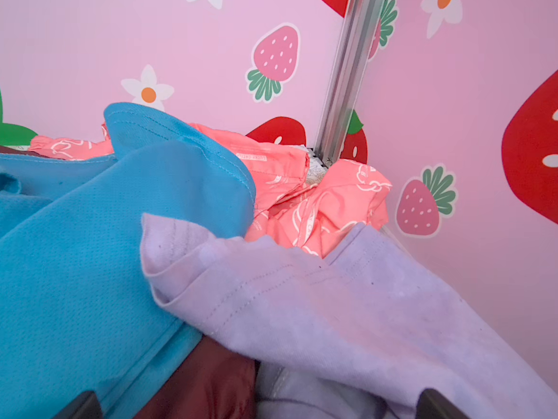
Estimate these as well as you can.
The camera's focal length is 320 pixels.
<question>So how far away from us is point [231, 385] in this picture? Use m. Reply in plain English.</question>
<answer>It's about 0.131 m away.</answer>
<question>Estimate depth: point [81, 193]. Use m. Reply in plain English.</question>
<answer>0.135 m, roughly.</answer>
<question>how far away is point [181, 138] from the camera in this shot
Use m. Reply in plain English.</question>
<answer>Somewhere near 0.220 m.</answer>
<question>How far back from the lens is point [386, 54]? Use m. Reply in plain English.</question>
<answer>Maybe 0.439 m.</answer>
